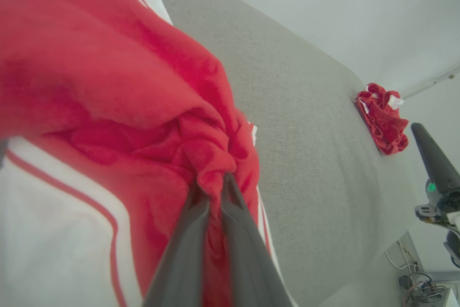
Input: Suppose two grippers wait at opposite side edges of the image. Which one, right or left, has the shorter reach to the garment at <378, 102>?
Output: Right
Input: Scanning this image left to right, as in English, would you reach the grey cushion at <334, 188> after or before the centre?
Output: After
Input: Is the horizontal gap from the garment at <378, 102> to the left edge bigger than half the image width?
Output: Yes
